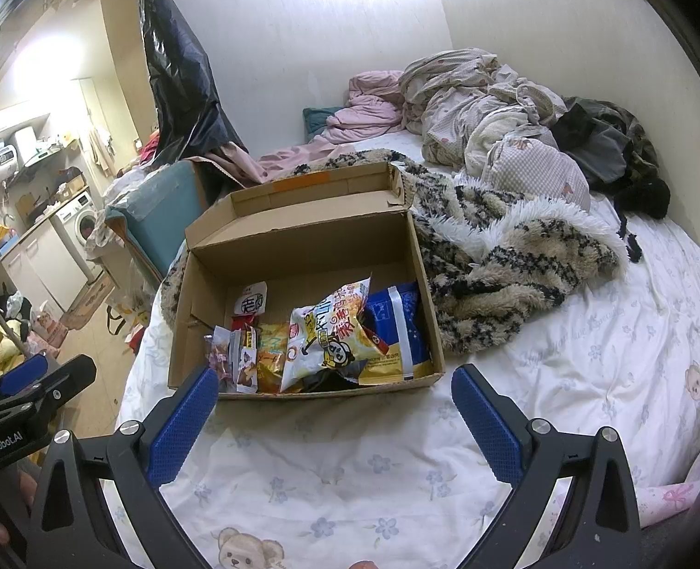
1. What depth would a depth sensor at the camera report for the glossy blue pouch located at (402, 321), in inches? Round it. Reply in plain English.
The estimated depth of the glossy blue pouch located at (402, 321) from the camera is 10 inches.
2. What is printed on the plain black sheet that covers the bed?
The sheet on the bed is not plain black; it is white with blue flowers and teddy bears.
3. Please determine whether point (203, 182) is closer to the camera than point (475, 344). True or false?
False.
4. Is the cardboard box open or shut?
Open
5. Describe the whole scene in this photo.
A cardboard box holding colourful snack packets sits on a bed, with the two jaws of a gripper in the foreground. Behind it are a fluffy patterned blanket and heaps of rumpled bedding and dark clothing. On the left, the room opens onto a cluttered area with a white front-loading washing machine.
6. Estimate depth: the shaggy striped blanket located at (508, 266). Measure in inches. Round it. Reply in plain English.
The estimated depth of the shaggy striped blanket located at (508, 266) from the camera is 12 inches.
